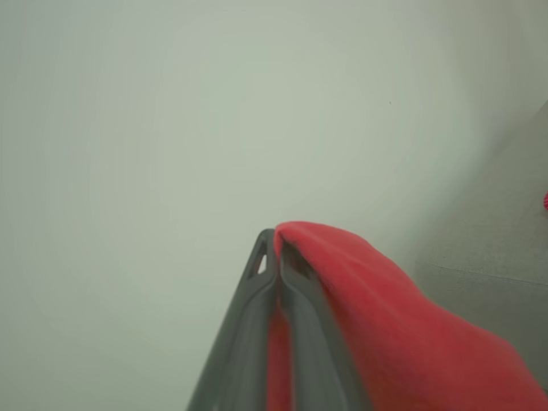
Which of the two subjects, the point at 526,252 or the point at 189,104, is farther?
the point at 189,104

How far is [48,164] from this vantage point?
492 millimetres

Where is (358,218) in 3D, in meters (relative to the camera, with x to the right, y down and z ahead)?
(0.230, 0.036, 0.762)

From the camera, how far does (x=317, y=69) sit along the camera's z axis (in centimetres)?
69.8

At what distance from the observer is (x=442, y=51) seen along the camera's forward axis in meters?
0.89

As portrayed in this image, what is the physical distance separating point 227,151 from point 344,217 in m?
0.35

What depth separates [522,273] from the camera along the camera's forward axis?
0.39 m

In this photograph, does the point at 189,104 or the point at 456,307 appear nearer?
the point at 456,307

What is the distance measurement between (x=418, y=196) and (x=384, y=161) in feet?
0.55

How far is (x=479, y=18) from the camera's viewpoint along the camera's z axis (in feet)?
3.22

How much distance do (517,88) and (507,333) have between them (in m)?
1.16

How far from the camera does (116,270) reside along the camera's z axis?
0.54 meters

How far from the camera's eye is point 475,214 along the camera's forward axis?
528 mm

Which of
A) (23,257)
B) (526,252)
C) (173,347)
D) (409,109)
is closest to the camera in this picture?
(526,252)

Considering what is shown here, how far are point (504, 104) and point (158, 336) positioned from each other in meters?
1.39

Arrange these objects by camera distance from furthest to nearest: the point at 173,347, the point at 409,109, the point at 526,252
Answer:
the point at 409,109, the point at 173,347, the point at 526,252

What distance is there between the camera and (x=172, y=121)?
0.57 m

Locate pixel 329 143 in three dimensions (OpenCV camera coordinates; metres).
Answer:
(0.144, -0.160, 0.720)

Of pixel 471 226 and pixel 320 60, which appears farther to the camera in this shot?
pixel 320 60

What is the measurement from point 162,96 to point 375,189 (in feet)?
1.92

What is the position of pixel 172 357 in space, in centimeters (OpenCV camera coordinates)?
(-20.4, 30.6, 57.3)

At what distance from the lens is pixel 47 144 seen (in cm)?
49.2

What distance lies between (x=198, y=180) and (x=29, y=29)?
396mm
